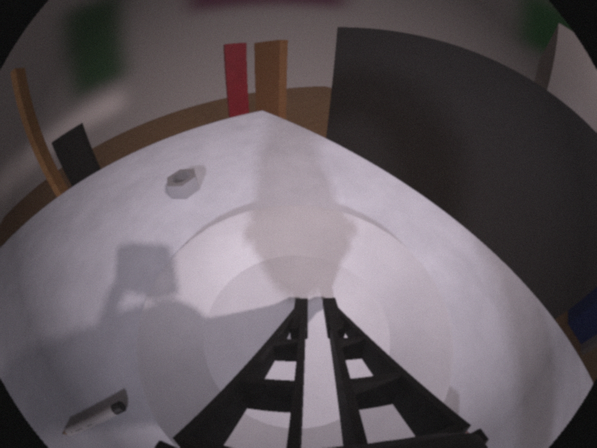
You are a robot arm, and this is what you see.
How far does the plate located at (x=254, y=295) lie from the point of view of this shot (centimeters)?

The depth is 15.0 centimeters.

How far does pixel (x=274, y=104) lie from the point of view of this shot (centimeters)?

The depth is 208.0 centimeters.

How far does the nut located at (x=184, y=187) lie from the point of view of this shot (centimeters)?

The depth is 22.0 centimeters.

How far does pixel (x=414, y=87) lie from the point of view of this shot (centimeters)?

The depth is 37.9 centimeters.

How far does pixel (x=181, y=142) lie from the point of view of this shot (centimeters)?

The depth is 35.3 centimeters.

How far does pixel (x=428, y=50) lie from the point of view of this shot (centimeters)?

The depth is 29.4 centimeters.

